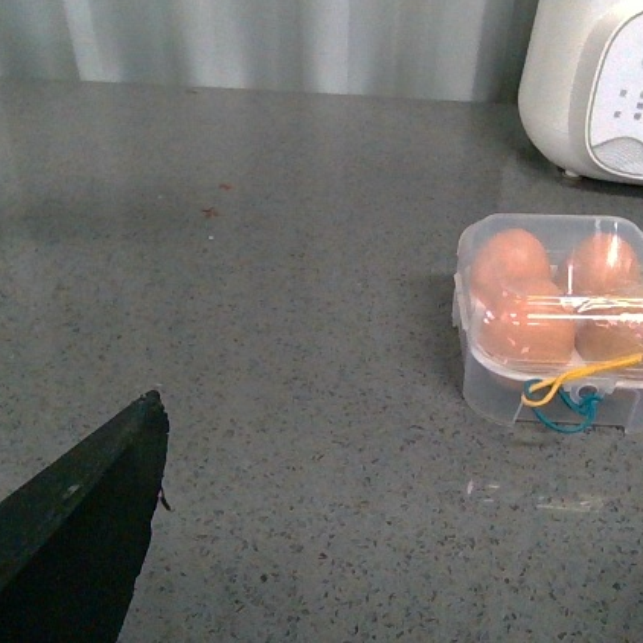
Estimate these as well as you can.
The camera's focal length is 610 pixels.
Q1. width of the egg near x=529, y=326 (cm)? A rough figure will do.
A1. 4cm

